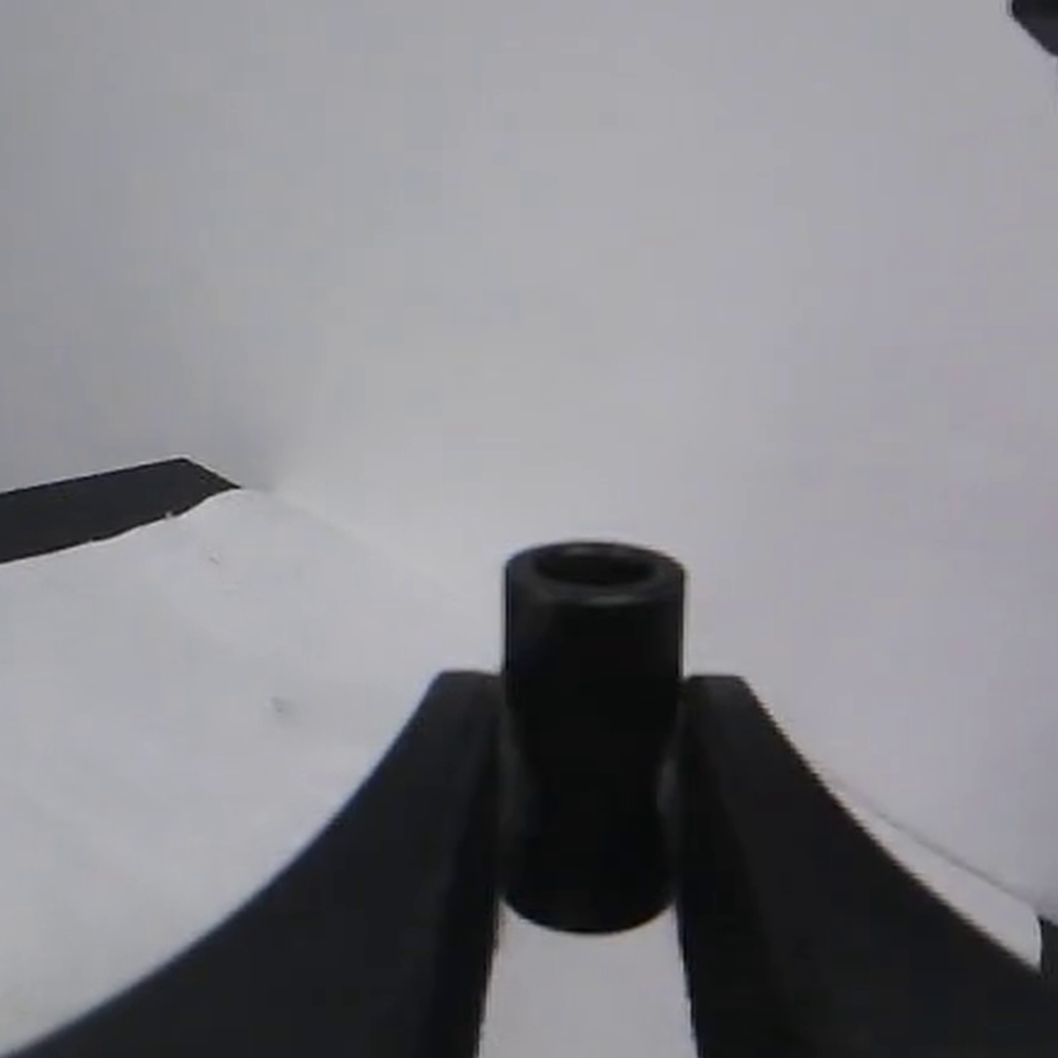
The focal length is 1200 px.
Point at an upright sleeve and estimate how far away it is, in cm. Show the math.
Position in the image: (592, 740)
Endpoints: (586, 933), (595, 544)
Size in pixels = sqrt((595 - 586)^2 + (933 - 544)^2) = 389 px
Real size: about 3.6 cm
Depth = focal length * real size / size in pixels = 1200 * 3.6 / 389 = 11.1 cm
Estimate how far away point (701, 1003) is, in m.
0.103
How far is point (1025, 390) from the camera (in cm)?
64.5
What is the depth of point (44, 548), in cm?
71.9
